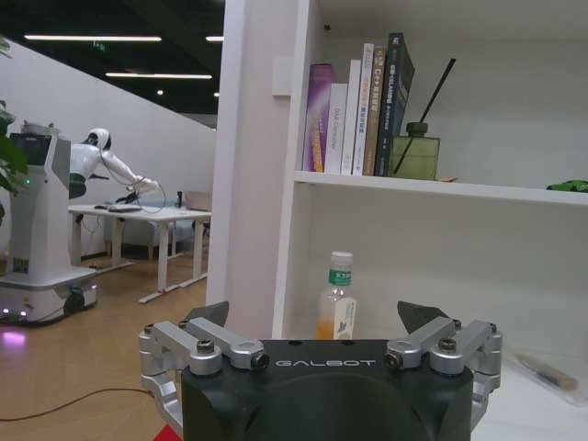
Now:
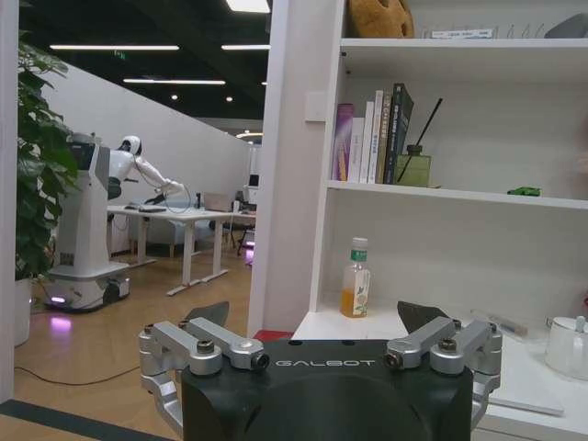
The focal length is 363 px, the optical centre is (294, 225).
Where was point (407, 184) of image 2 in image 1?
[407, 176]
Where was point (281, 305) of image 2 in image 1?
[244, 334]
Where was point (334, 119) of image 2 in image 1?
[305, 88]
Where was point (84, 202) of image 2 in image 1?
[40, 201]
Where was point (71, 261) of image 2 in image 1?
[25, 268]
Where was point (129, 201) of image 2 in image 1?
[101, 200]
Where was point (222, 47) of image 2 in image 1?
[207, 38]
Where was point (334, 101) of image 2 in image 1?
[304, 61]
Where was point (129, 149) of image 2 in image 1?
[95, 143]
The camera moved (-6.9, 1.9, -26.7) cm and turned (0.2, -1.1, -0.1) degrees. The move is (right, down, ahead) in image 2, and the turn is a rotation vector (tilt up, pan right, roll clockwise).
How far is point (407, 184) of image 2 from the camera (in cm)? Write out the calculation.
In image 1: (407, 176)
Lens distortion: small
With the camera's turn undone = (407, 176) rotated by (-0.2, 1.1, 0.1) degrees = (415, 177)
Disparity in x = 415 − 407 = 8 px, too small to triangulate
Estimated depth ≈ 96.7 cm
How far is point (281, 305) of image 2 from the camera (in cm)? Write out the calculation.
In image 1: (244, 334)
Lens distortion: small
With the camera's turn undone = (244, 334) rotated by (-0.2, 1.1, 0.1) degrees = (251, 335)
Disparity in x = 251 − 281 = -30 px
Pixels from centre = 251 − 294 = -43 px
Depth = (focal length × move right − pixels from centre × move ahead) ÷ disparity = (363 × (-6.9) − (-43) × (-26.7)) ÷ (-30) = (-2504.7 − 1148.1) ÷ (-30) = -3652.8 ÷ (-30) = 121.8 cm
